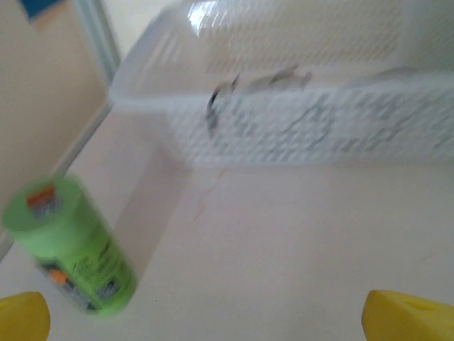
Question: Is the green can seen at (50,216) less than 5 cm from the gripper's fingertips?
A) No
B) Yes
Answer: A

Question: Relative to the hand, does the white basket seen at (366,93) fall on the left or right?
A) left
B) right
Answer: B

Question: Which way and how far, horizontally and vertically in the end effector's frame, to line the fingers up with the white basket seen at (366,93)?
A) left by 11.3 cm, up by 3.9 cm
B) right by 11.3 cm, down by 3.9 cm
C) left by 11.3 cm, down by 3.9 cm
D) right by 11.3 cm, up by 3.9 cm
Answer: D

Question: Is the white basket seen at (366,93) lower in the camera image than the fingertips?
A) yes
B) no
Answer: B

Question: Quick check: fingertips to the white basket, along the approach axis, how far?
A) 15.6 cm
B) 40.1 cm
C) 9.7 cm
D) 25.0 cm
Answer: A

